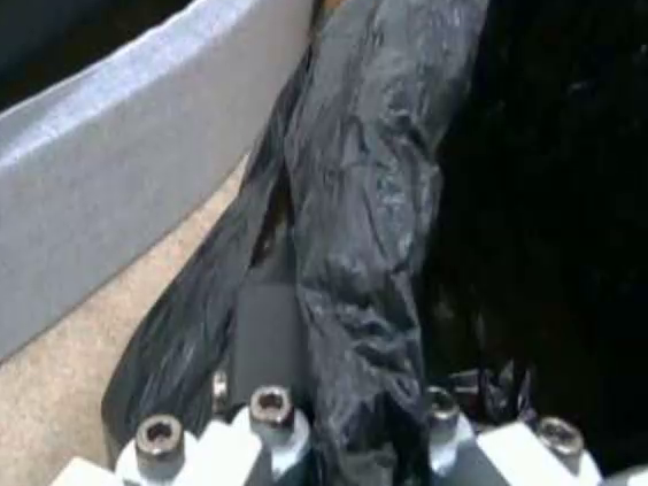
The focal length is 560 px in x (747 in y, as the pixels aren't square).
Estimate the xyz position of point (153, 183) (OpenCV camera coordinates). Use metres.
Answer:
(-0.188, -0.050, 0.604)

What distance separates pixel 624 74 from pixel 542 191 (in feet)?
0.14

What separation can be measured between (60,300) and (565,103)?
0.51 m

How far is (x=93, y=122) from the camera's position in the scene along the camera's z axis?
0.51 metres

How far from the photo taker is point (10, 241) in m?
0.48

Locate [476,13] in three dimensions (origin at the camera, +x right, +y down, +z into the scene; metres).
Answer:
(0.034, -0.039, 0.133)

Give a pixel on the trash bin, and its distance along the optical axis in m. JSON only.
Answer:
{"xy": [634, 147], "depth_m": 0.219}

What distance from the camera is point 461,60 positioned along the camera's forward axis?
12.7 centimetres

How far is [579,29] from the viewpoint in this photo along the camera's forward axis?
0.651 ft

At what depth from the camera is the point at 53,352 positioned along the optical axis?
1.801ft

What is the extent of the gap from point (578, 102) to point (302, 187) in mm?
134

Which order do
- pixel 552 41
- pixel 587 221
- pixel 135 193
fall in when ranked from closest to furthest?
pixel 552 41, pixel 587 221, pixel 135 193

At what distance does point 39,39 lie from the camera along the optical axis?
18.46 inches

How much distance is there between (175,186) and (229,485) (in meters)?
0.59

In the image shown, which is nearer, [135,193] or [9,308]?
[9,308]

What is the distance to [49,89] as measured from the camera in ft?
1.61

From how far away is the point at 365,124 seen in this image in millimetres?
117

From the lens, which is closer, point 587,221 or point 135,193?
point 587,221
